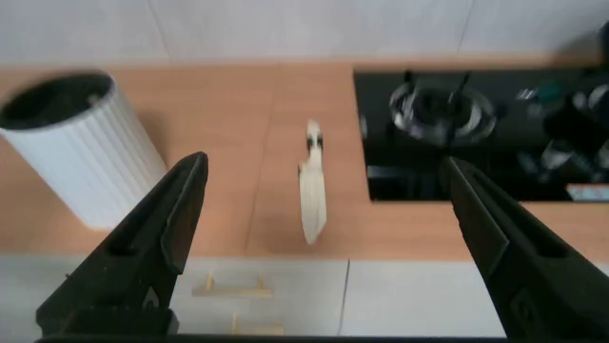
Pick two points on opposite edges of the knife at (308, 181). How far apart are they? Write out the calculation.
Real span ≈ 4.1 cm
Edge pixels: (300, 182), (324, 181)
Span in pixels = √((324 − 300)² + (182 − 181)²) = 24 px
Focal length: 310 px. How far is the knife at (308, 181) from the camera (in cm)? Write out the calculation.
Distance = focal length × real span ÷ span in pixels = 310 × 4.1 ÷ 24 = 53.0 cm
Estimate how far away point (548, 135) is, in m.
0.62
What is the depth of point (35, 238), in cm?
49.6
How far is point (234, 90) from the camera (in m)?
0.75
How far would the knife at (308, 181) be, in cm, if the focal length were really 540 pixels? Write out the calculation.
Distance = focal length × real span ÷ span in pixels = 540 × 4.1 ÷ 24 = 92.2 cm
